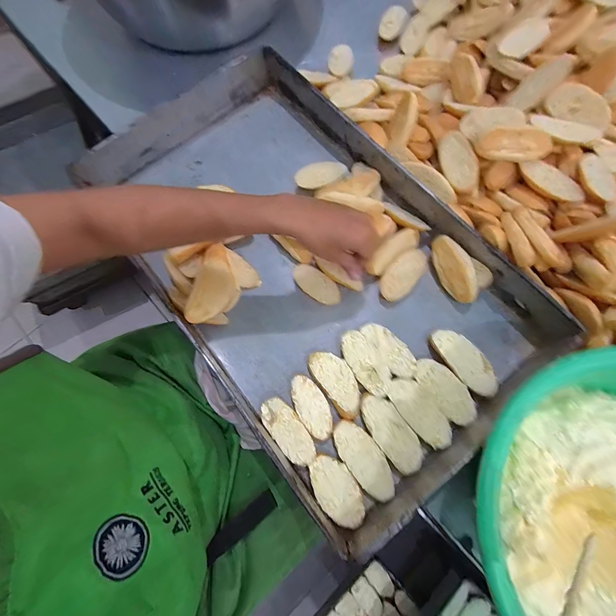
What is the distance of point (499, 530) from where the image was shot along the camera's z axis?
26.1 cm

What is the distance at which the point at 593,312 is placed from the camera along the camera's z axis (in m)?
0.361

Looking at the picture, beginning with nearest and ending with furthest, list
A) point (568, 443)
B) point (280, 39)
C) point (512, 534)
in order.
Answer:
point (512, 534) < point (568, 443) < point (280, 39)

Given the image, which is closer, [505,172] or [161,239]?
[161,239]

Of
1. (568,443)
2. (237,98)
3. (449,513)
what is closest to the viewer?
(568,443)

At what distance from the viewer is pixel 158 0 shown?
46.3cm

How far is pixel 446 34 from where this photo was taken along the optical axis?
547 millimetres

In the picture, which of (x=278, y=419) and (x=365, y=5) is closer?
(x=278, y=419)

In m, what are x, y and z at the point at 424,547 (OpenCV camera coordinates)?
(0.299, 0.614, 0.796)

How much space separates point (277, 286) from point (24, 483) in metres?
0.329

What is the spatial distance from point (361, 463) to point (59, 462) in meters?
0.289

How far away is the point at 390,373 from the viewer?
392 millimetres

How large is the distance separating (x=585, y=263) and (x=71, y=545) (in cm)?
54.5

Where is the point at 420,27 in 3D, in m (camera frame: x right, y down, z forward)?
(0.201, -0.500, 0.553)

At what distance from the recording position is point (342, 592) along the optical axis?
0.673 metres

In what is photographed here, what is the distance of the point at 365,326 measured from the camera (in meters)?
0.420

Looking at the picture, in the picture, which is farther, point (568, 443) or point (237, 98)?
point (237, 98)

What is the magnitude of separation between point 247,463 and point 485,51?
720 mm

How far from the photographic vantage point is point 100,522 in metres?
0.199

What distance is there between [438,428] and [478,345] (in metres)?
0.124

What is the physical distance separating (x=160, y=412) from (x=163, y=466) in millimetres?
92

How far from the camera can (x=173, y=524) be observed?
0.235m

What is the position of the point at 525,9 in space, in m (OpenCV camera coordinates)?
(0.340, -0.467, 0.485)
